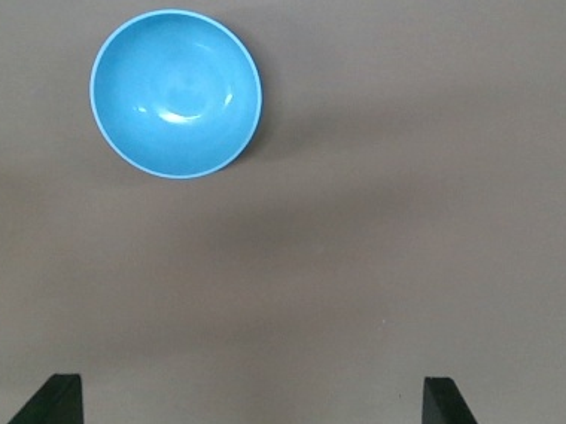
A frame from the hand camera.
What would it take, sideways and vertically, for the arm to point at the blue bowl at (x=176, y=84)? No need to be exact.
88 mm left and 108 mm up, then it's aligned.
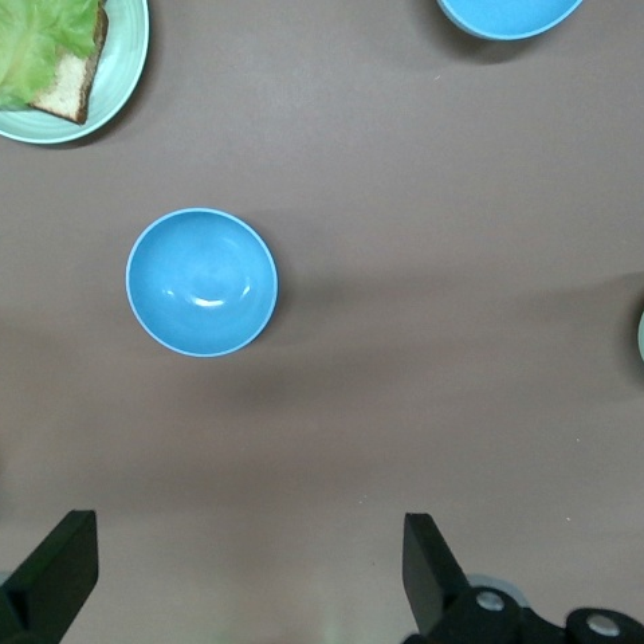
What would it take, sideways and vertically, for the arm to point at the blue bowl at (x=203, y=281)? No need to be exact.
70 mm left and 77 mm up, then it's aligned.
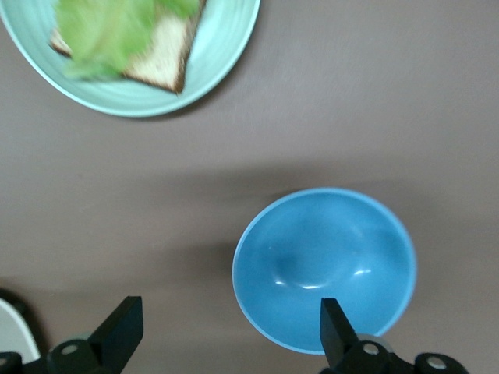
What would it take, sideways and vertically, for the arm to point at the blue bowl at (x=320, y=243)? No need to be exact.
69 mm right and 8 mm up, then it's aligned.
